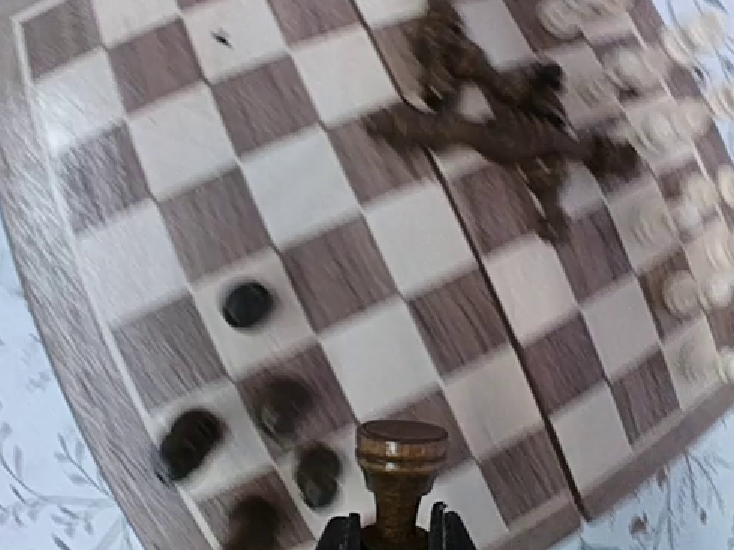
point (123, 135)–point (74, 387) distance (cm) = 8.4
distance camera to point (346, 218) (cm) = 16.1
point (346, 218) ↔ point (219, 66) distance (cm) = 6.8
